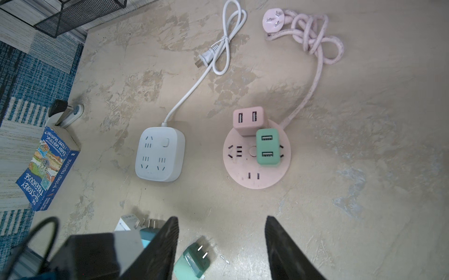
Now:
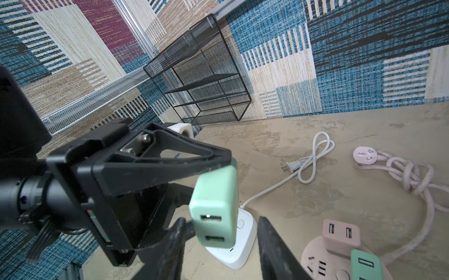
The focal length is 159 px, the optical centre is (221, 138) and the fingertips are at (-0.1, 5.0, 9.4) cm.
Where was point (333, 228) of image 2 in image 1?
[242, 117]
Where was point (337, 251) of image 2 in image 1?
[248, 134]
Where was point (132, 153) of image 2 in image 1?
out of view
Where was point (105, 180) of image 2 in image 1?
out of view
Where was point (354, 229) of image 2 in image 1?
[258, 111]
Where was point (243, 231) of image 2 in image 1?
[170, 148]
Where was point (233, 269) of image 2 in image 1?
[172, 181]
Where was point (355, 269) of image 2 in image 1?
[259, 146]
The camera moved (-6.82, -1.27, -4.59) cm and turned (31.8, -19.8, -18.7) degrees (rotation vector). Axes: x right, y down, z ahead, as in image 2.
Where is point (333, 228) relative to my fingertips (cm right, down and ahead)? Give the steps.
In image 1: (242, 117)
Lens distortion: small
With the camera's turn undone = (242, 117) rotated by (-31.8, 19.8, 18.7) degrees = (300, 234)
Parallax in x = 300 − 333 = -33 px
Pixels from centre = 300 − 221 = 79 px
Depth = (focal length × move right − pixels from centre × move ahead) ÷ parallax = (159 × (-6.82) − 79 × (-4.59)) ÷ (-33) = (-1084.38 − (-362.61)) ÷ (-33) = -721.77 ÷ (-33) = 21.9 cm
Right of the camera ≈ 15.4 cm
Down from the camera ≈ 11.8 cm
Offset = (right, down, depth) − fingertips = (15.4, 11.8, 21.9) − (-0.1, 5.0, 9.4) = (15.5, 6.8, 12.5) cm
Between the fingers? no
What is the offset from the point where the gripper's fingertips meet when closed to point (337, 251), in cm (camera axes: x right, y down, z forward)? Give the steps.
In image 1: (248, 134)
Lens distortion: small
With the camera's turn undone = (248, 134) rotated by (-31.8, 19.8, 18.7) degrees = (305, 262)
Parallax in x = 305 − 337 = -32 px
Pixels from centre = 305 − 221 = 84 px
Depth = (focal length × move right − pixels from centre × move ahead) ÷ parallax = (159 × (-6.82) − 84 × (-4.59)) ÷ (-32) = (-1084.38 − (-385.56)) ÷ (-32) = -698.82 ÷ (-32) = 21.8 cm
Right of the camera ≈ 16.0 cm
Down from the camera ≈ 14.8 cm
Offset = (right, down, depth) − fingertips = (16.0, 14.8, 21.8) − (-0.1, 5.0, 9.4) = (16.1, 9.8, 12.4) cm
Between the fingers? no
